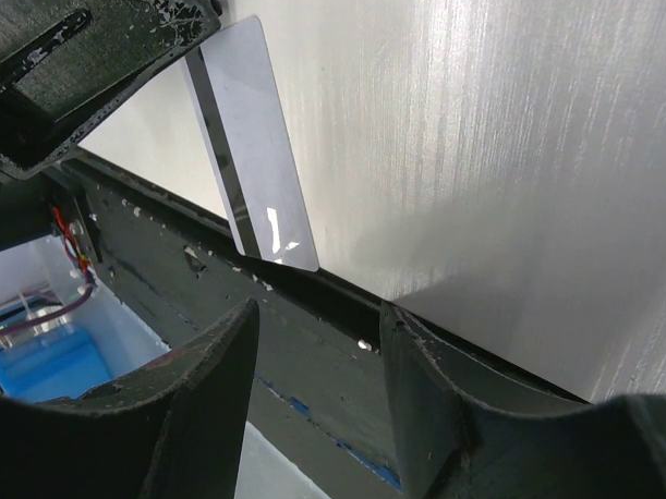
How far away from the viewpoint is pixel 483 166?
96mm

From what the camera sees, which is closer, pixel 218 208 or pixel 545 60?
pixel 545 60

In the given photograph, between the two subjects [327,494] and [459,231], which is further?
[327,494]

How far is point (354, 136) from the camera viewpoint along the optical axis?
11.9 centimetres

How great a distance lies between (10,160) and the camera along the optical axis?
5.19 inches

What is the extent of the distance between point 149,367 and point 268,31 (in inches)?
3.88

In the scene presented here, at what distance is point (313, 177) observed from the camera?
0.452 ft

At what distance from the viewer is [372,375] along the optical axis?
6.13 inches

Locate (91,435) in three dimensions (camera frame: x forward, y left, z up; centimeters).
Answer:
(4.4, 2.5, -2.0)

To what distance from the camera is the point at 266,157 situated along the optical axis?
15.1 cm

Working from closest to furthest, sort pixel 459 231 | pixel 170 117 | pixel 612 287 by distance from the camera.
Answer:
pixel 612 287, pixel 459 231, pixel 170 117

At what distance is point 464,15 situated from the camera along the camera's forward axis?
8.5 cm

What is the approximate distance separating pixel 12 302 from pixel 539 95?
2.661 feet

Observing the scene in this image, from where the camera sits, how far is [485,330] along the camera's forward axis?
4.49 inches

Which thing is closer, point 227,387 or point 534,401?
point 534,401

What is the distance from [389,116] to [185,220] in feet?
0.511

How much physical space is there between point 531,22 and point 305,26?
0.060 metres

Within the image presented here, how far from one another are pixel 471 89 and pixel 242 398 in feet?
0.318

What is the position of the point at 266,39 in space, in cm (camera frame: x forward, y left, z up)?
(12.7, 2.0, 6.3)

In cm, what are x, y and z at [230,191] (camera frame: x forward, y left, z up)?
(17.8, 4.3, 2.4)

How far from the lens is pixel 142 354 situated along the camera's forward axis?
1.339ft

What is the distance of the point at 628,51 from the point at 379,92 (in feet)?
0.173

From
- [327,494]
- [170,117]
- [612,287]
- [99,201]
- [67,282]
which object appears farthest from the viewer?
[67,282]
